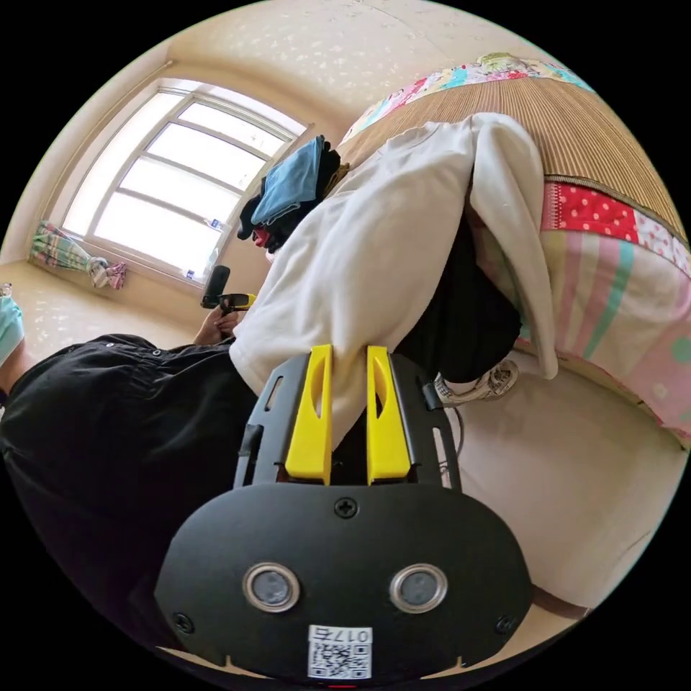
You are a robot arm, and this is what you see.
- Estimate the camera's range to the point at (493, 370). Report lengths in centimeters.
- about 50.6 centimeters
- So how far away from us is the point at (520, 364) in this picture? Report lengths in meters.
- about 0.587 meters
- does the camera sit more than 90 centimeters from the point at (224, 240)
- yes
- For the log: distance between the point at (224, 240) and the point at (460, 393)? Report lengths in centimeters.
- about 205.5 centimeters
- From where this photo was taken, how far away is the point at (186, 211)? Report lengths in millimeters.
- about 1255 millimeters
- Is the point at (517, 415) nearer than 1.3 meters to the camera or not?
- yes
